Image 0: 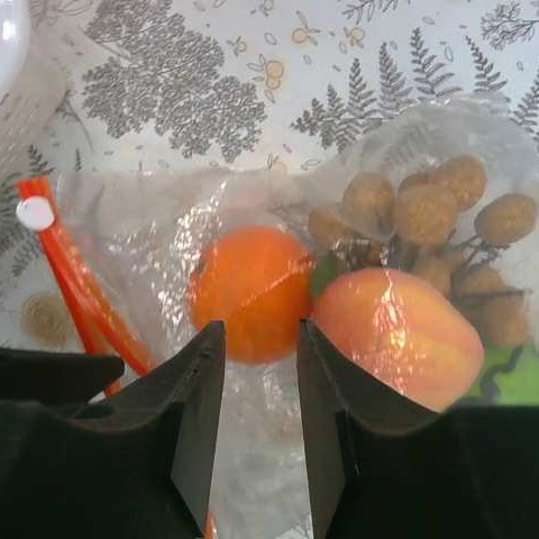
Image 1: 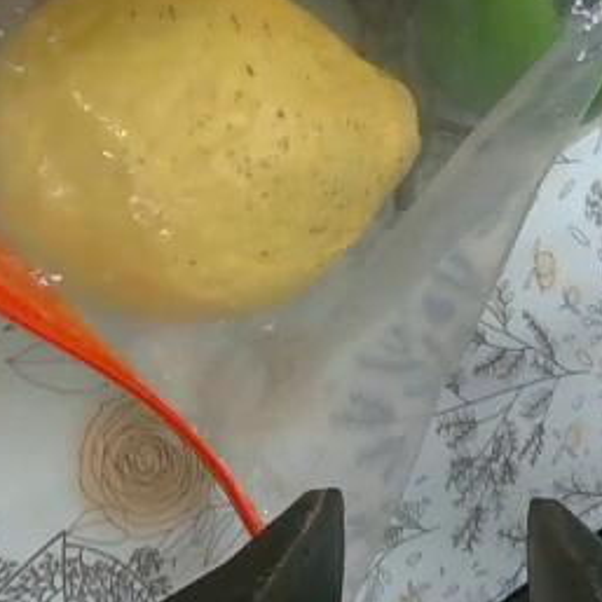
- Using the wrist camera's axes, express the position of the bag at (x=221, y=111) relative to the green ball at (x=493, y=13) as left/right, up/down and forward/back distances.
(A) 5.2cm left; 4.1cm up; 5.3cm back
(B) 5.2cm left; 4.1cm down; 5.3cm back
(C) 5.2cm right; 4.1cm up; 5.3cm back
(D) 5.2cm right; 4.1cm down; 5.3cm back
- B
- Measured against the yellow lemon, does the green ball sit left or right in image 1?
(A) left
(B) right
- B
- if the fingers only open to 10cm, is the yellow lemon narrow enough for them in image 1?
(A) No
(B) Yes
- B
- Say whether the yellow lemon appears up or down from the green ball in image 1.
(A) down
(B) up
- A
